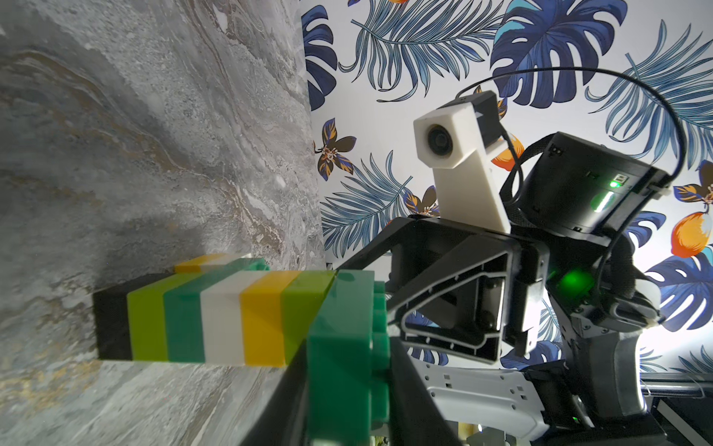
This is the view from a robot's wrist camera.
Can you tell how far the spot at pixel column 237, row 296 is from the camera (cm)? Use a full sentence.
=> The spot at pixel column 237, row 296 is at a depth of 11.1 cm.
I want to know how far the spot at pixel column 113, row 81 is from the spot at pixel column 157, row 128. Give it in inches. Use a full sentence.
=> The distance of the spot at pixel column 113, row 81 from the spot at pixel column 157, row 128 is about 1.2 in.
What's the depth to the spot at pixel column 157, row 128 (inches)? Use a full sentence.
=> The spot at pixel column 157, row 128 sits 6.0 in from the camera.
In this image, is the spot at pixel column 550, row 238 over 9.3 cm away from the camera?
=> yes
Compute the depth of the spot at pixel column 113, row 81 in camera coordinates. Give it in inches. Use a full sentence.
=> The z-distance from the camera to the spot at pixel column 113, row 81 is 5.1 in.
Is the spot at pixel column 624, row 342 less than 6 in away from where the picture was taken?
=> no
